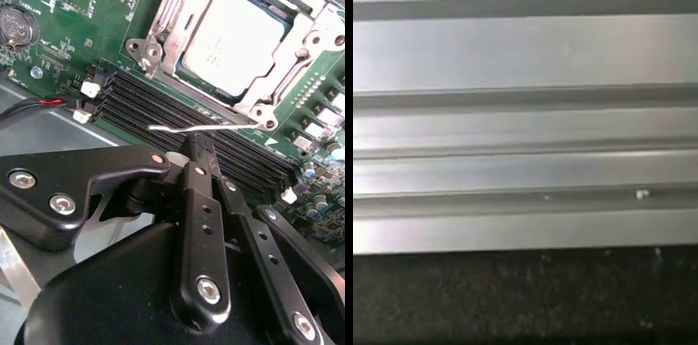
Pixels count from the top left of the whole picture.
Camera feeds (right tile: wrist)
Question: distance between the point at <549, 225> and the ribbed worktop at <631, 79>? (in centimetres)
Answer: 6.5

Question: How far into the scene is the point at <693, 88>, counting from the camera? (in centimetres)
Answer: 24.6

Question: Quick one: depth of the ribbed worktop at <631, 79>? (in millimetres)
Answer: 249

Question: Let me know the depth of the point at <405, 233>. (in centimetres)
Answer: 24.3

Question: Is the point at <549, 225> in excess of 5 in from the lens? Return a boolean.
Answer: True

